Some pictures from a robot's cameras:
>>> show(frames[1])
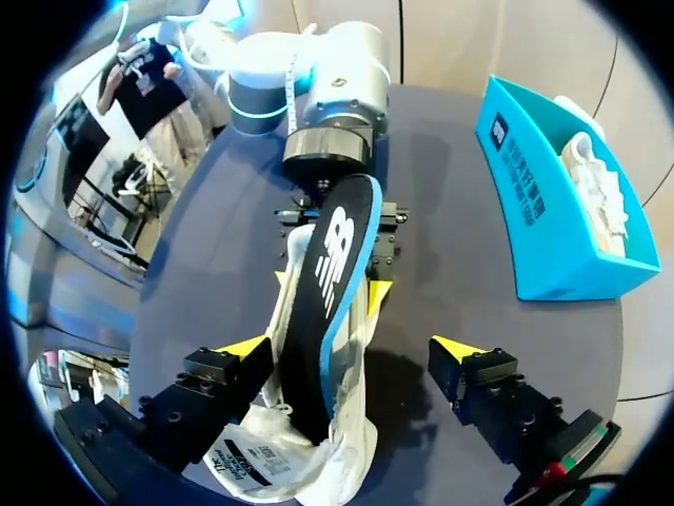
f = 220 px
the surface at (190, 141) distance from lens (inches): 36.6
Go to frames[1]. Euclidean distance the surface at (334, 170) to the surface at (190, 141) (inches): 55.1
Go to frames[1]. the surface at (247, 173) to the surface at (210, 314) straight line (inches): 10.5
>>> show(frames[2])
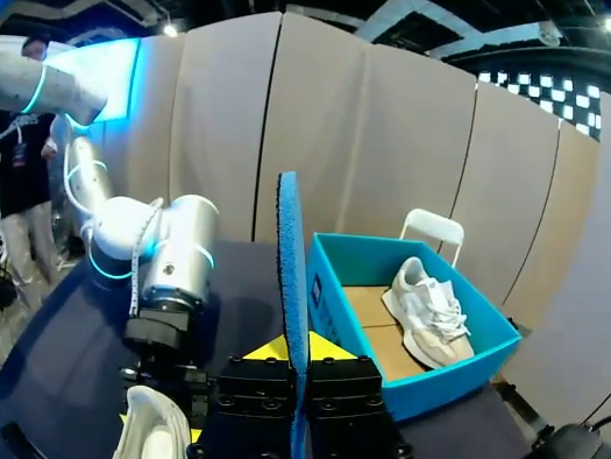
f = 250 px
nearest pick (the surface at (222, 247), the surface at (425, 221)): surface at (222, 247)
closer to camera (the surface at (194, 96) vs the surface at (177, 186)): surface at (194, 96)
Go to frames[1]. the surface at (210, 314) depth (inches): 10.3
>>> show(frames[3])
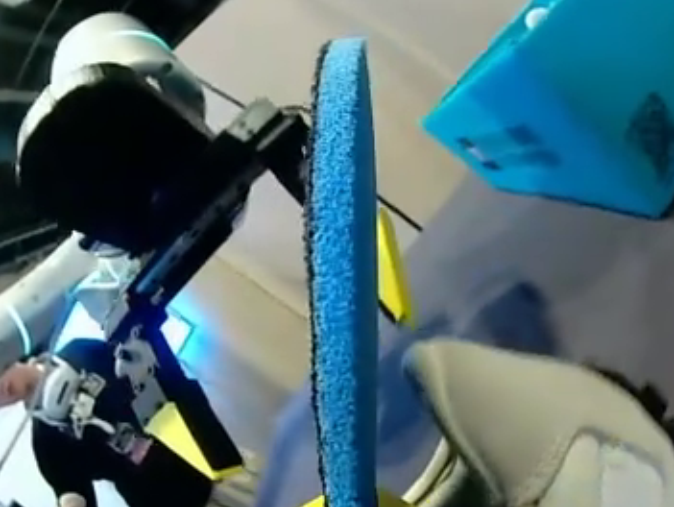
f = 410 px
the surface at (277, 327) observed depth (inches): 80.8
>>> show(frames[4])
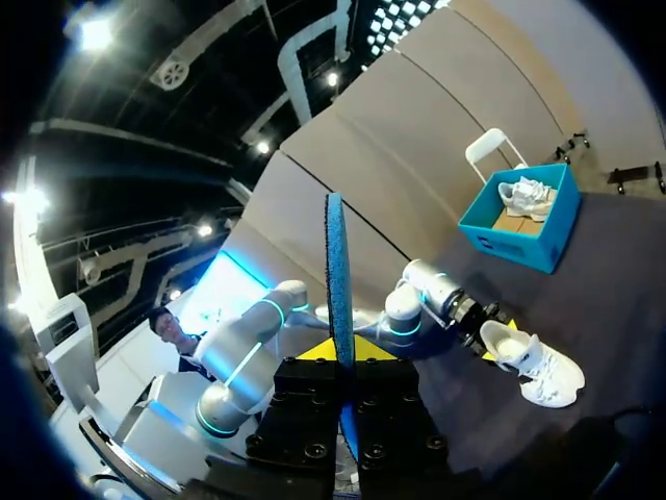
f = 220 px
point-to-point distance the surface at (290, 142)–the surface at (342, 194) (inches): 23.5
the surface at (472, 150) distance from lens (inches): 58.0
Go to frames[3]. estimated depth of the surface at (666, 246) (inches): 7.1
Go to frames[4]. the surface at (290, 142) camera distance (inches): 59.6
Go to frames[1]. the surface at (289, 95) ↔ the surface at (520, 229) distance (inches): 13.0
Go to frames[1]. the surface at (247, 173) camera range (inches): 14.5
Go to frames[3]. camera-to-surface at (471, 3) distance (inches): 54.9
